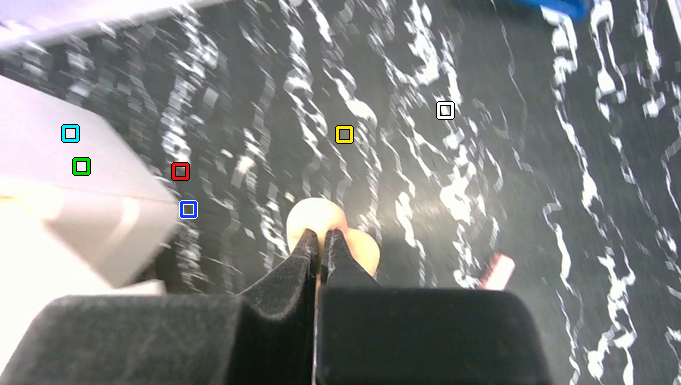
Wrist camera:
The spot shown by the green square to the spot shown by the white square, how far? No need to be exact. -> Approximately 35 centimeters.
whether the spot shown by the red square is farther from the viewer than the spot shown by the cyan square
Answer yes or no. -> yes
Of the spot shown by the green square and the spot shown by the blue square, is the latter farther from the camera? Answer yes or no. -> yes
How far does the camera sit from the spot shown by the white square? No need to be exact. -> Its depth is about 36 centimeters.
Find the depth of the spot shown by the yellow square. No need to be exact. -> 38 centimeters, roughly.
